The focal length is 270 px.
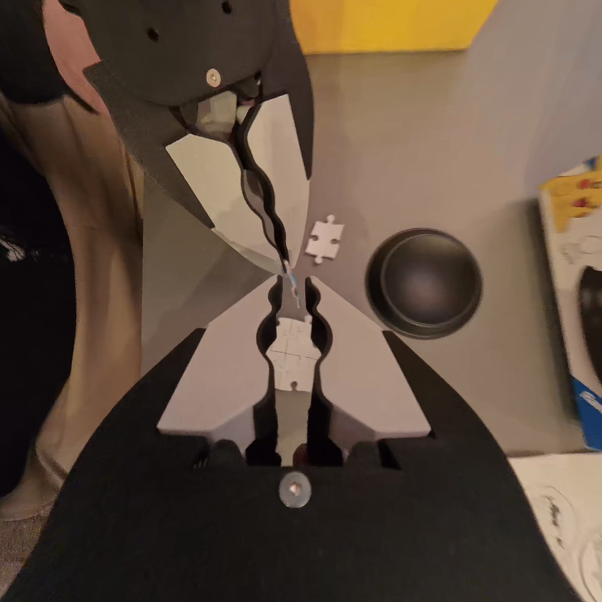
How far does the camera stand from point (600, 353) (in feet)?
0.585

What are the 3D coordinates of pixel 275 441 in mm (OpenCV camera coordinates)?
(-20, 109, 207)

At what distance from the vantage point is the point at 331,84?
0.250 metres

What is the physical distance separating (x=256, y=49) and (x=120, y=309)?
0.721 ft

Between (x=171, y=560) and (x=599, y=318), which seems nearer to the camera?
(x=171, y=560)

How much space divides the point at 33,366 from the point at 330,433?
0.779 feet

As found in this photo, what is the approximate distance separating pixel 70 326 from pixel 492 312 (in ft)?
1.124

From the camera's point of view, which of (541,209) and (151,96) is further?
(541,209)

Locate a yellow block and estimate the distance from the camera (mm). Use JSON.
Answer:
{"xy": [373, 15], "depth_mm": 221}

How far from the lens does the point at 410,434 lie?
0.063 meters

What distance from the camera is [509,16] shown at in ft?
0.830

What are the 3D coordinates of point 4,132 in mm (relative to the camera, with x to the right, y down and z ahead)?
(-260, -148, 230)

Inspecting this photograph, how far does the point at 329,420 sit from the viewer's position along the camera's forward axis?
72mm

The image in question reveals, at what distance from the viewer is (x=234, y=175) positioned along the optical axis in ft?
0.442

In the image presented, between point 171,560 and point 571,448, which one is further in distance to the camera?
point 571,448

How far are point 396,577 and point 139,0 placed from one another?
17.2cm

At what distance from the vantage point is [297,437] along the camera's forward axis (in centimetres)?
20.7

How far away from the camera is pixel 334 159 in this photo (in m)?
0.240
